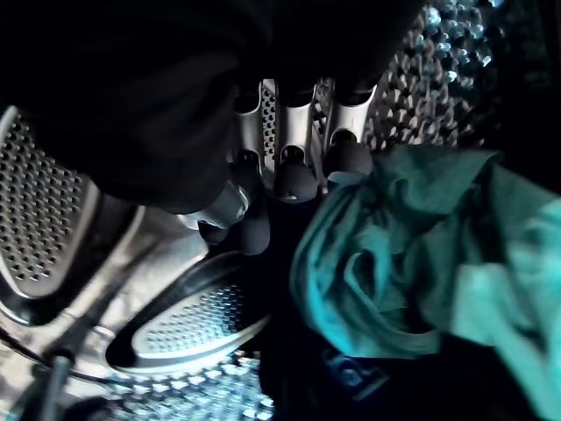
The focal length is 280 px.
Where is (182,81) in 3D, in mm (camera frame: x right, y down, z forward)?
(-16, -26, 51)

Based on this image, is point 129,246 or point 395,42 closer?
point 395,42

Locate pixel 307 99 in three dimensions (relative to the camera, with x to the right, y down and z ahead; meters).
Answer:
(0.017, -0.054, 0.119)

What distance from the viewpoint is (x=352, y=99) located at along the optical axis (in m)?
0.109

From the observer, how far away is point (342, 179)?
131 millimetres

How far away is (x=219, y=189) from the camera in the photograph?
8.5 centimetres

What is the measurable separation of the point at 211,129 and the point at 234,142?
6.3 cm

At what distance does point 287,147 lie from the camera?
0.446 ft

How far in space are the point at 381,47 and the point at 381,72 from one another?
0.013 meters

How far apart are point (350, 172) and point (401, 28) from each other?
59mm

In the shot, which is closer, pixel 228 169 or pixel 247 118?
pixel 228 169

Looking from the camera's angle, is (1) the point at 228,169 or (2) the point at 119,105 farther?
(1) the point at 228,169

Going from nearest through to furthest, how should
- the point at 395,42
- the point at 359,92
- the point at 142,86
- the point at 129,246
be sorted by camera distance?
the point at 142,86
the point at 395,42
the point at 359,92
the point at 129,246

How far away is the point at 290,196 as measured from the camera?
0.137 meters

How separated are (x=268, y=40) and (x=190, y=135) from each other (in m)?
0.028

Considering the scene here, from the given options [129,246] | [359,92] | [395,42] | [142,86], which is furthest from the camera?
[129,246]

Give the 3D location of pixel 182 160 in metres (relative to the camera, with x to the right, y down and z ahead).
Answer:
(-0.019, -0.014, 0.062)

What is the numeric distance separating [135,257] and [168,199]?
0.207 metres

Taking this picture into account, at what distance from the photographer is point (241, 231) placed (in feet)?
0.441

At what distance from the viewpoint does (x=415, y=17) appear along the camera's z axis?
0.220ft

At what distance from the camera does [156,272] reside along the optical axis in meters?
0.254

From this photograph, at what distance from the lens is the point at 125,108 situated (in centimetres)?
4.7

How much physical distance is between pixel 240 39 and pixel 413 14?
0.044m
